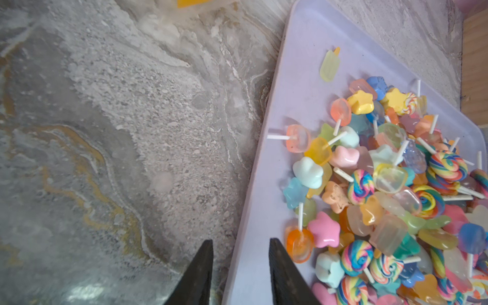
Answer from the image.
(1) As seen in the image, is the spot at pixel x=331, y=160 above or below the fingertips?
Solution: above
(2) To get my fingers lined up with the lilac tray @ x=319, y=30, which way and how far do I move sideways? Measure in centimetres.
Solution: 7.4 cm to the right
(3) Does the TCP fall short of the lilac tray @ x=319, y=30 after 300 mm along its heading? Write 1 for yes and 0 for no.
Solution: 0
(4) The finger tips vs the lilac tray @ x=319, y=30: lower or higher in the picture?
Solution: lower
